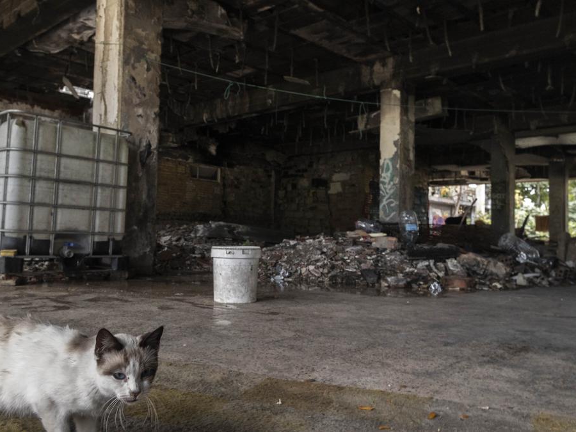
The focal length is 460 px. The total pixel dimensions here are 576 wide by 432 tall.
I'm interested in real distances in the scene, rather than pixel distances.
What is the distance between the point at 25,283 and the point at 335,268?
15.8 ft

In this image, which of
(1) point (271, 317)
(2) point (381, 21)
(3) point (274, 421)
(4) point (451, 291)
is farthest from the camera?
(2) point (381, 21)

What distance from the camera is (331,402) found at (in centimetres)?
209

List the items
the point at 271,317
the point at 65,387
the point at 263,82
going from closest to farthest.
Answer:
1. the point at 65,387
2. the point at 271,317
3. the point at 263,82

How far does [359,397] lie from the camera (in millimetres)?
2159

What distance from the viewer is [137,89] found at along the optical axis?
7.05 meters

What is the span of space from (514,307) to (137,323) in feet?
14.0

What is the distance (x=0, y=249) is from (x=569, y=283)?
9.75 m

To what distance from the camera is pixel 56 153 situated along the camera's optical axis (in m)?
5.98

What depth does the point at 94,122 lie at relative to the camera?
704cm

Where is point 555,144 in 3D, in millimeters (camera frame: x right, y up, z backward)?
(9039, 2407, -15961)

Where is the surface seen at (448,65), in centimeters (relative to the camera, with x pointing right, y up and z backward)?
(322, 303, -939)

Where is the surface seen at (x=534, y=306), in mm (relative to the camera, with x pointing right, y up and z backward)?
(2923, -1082, -5594)

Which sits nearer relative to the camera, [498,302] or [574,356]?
[574,356]

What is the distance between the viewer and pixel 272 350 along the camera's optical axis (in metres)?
2.95

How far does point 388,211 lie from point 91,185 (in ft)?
20.9

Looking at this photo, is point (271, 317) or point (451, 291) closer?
point (271, 317)

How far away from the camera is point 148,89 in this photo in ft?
23.6

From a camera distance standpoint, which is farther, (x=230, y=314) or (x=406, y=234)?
(x=406, y=234)

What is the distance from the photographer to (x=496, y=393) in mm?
2291

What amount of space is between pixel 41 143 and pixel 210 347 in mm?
4349

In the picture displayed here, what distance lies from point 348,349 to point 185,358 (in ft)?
3.53

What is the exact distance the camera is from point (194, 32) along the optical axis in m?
9.03
